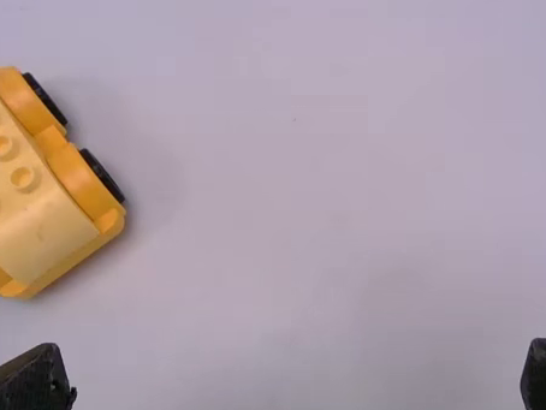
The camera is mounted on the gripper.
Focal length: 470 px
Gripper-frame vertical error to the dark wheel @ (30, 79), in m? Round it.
0.03 meters up

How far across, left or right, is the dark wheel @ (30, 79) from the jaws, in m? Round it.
0.11 meters left

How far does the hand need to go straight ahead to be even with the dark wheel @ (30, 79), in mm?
Roughly 125 millimeters

